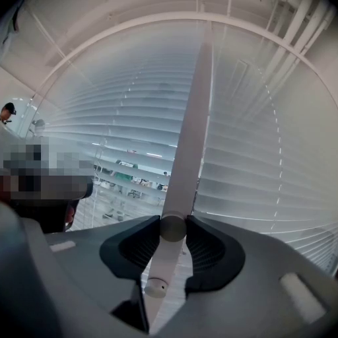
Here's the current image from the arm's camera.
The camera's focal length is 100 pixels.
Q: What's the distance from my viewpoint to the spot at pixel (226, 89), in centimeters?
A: 15.2 centimeters.
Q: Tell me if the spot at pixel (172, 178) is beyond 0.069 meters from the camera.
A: Yes.
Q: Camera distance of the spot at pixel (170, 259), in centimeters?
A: 10.2 centimeters.
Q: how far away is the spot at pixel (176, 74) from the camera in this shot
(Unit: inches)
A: 7.0 inches.
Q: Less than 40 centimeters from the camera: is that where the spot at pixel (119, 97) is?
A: Yes.
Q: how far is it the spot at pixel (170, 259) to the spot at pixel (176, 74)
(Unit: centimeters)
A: 34.2 centimeters.
